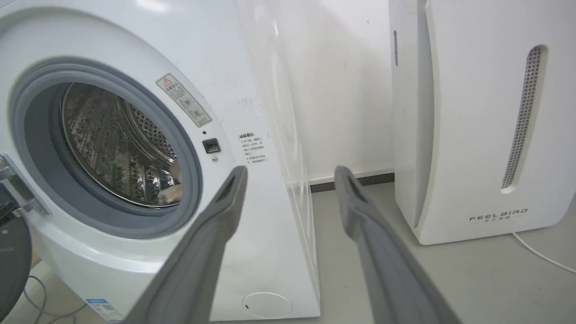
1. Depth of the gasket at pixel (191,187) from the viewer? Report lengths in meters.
0.370
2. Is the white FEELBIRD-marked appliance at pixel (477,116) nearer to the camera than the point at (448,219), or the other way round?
white FEELBIRD-marked appliance at pixel (477,116)
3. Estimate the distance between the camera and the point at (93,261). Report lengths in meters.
0.459
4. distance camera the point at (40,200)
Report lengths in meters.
0.413
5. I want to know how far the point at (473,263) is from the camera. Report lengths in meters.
0.552
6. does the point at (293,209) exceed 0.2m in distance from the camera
yes
